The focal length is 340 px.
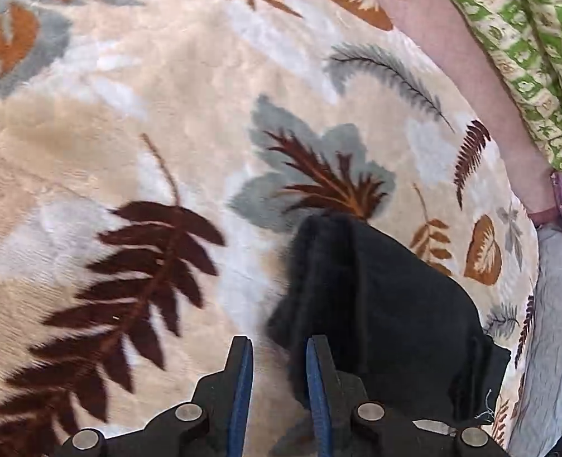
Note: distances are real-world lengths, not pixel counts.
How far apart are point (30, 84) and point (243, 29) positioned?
0.151 m

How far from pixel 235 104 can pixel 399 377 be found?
0.230 meters

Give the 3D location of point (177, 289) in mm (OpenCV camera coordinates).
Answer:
(-51, 29, 160)

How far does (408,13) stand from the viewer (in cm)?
38.1

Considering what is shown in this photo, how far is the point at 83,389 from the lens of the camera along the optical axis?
12.0cm

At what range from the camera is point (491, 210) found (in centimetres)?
48.1

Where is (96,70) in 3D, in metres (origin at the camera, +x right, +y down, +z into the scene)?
(-0.094, -0.084, 0.146)

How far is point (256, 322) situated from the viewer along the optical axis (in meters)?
0.186

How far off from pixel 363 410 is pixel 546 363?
72.5 cm

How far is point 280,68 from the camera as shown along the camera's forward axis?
0.768ft

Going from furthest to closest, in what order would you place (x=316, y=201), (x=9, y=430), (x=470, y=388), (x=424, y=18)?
(x=424, y=18), (x=470, y=388), (x=316, y=201), (x=9, y=430)

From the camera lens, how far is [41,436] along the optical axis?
0.100 metres

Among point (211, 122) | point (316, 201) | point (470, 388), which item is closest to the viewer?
point (211, 122)

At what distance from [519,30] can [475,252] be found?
30.3 centimetres

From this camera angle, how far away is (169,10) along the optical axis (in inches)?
7.08

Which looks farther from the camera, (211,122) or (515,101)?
(515,101)

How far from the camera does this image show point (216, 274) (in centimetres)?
17.6

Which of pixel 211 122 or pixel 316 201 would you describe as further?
pixel 316 201

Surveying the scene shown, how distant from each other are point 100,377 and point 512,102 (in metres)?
0.615

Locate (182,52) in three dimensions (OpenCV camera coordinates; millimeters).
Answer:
(-58, -107, 182)

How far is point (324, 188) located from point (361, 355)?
0.117 meters

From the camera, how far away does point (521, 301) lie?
21.38 inches

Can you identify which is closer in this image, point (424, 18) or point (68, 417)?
point (68, 417)
